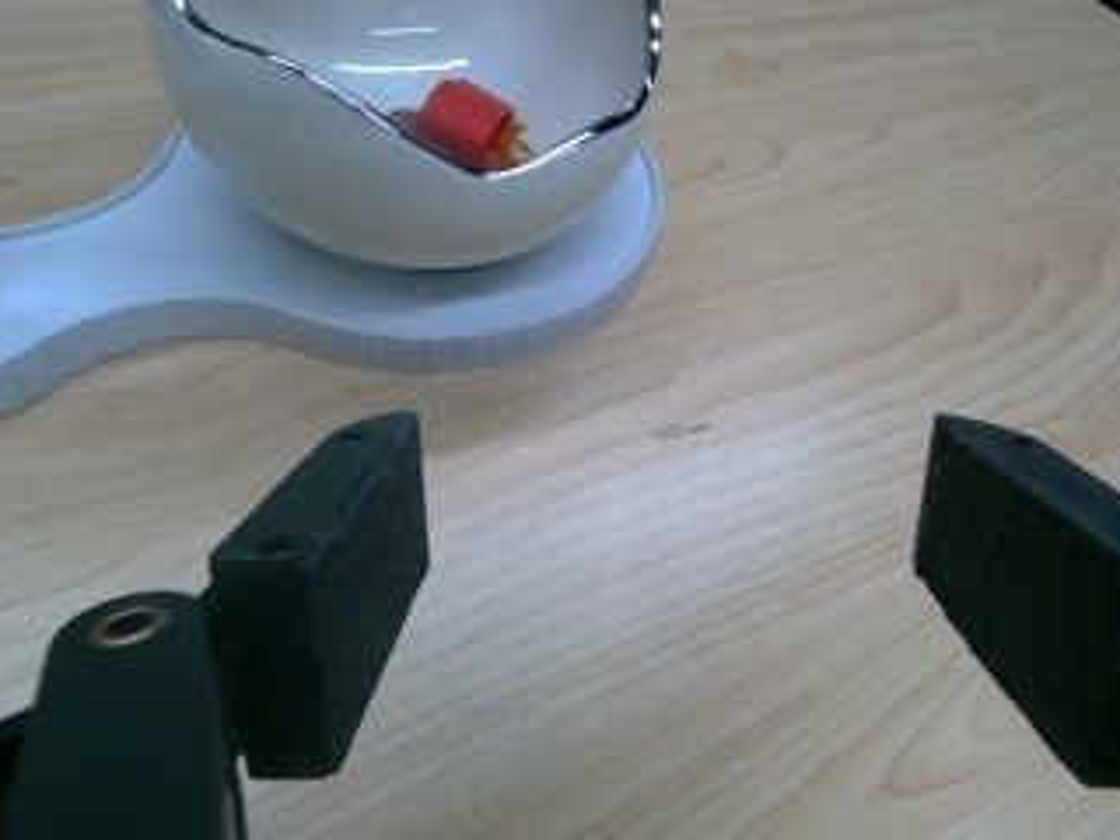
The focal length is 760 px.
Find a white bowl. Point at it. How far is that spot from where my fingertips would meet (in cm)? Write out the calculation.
Where the fingertips would meet: at (663, 471), depth ≈ 11.4 cm
White bowl: at (295, 75), depth ≈ 15.8 cm
Ahead = object depth − fingertip depth = 15.8 − 11.4 = 4.4 cm
Right of the fingertips ≈ -7.3 cm
Down from the fingertips ≈ -8.0 cm
Total distance = √(ahead² + right² + down²) = √(4.4² + (-7.3)² + (-8.0)²) = 11.7 cm
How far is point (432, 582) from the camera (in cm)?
19.1
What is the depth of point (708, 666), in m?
0.189
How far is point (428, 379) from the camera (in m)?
0.228
